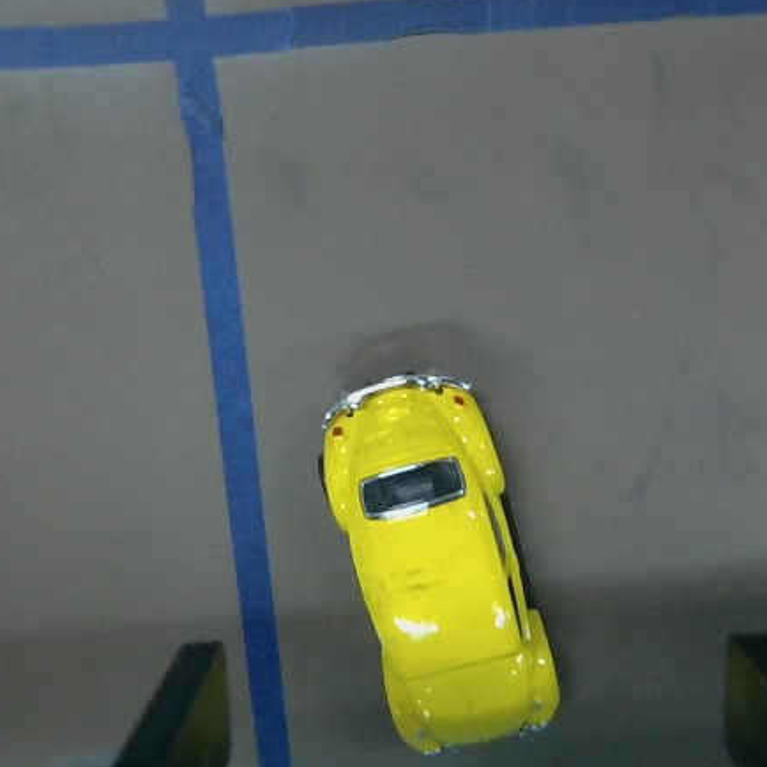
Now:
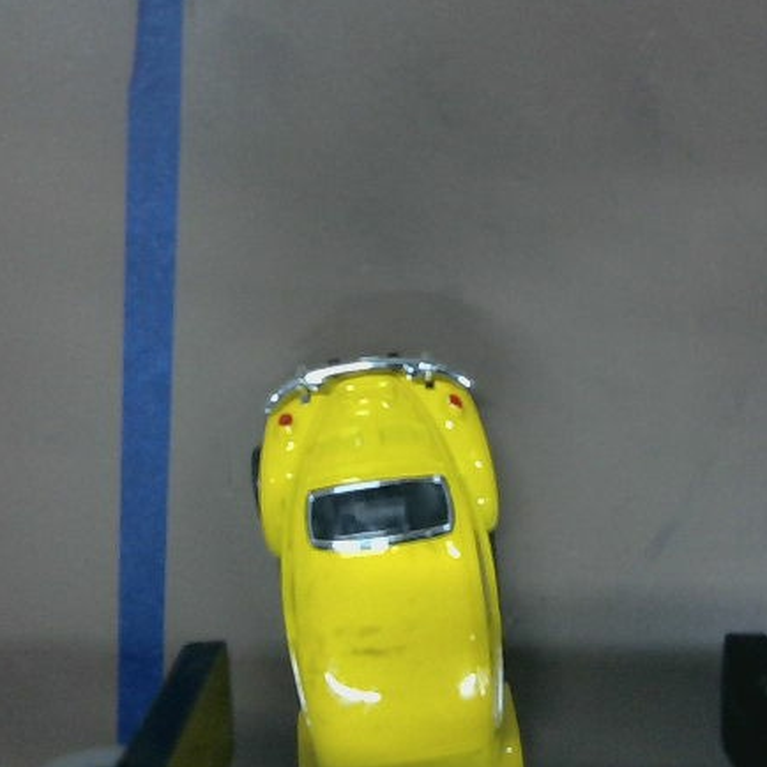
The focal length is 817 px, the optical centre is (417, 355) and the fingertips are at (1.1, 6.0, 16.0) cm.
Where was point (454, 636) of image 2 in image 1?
[476, 569]
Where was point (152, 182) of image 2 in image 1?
[219, 274]
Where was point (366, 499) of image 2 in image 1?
[402, 480]
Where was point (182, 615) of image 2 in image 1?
[284, 586]
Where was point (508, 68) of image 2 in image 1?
[462, 151]
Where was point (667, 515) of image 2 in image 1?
[642, 465]
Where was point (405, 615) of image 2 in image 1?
[438, 558]
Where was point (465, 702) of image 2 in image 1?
[493, 617]
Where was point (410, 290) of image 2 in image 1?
[416, 323]
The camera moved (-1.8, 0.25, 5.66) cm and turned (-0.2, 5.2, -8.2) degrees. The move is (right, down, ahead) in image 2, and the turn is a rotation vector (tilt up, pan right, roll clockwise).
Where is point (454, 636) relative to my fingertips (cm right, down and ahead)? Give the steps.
Match in image 1: (476, 569)
Lens distortion: small
With the camera's turn undone = (476, 569) rotated by (0.2, -5.2, 8.2) degrees = (371, 567)
Parallax in x = 371 − 454 = -83 px
Pixels from centre = 371 − 417 = -46 px
Depth = (focal length × move right − pixels from centre × move ahead) / parallax = (817 × (-1.8) − (-46) × 5.66) / (-83) = (-1470.6 − (-260.36)) / (-83) = -1210.24 / (-83) = 14.6 cm
Right of the camera = (x − centre x) × depth / focal length = (454 − 417) × 14.6 / 817 = 0.7 cm
Down from the camera = (y − centre y) × depth / focal length = (636 − 355) × 14.6 / 817 = 5.0 cm
From the fingertips = (right, down, depth) − fingertips = (0.7, 5.0, 14.6) − (1.1, 6.0, 16.0) = (-0.4, -1.0, -1.4) cm
If I closed now, would that point be between the fingertips? maybe
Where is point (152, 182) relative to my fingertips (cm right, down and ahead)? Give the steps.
Match in image 1: (219, 274)
Lens distortion: small
With the camera's turn undone = (219, 274) rotated by (0.2, -5.2, 8.2) degrees = (153, 235)
Parallax in y = 235 − 182 = 53 px
Pixels from centre = 235 − 355 = -120 px
Depth = (focal length × move down − pixels from centre × move ahead) / parallax = (817 × 0.25 − (-120) × 5.66) / 53 = (204.25 − (-679.2)) / 53 = 883.45 / 53 = 16.7 cm
Right of the camera = (x − centre x) × depth / focal length = (152 − 417) × 16.7 / 817 = -5.4 cm
Down from the camera = (y − centre y) × depth / focal length = (182 − 355) × 16.7 / 817 = -3.5 cm
From the fingertips = (right, down, depth) − fingertips = (-5.4, -3.5, 16.7) − (1.1, 6.0, 16.0) = (-6.5, -9.5, 0.7) cm
If I closed now, would that point be between the fingertips? no
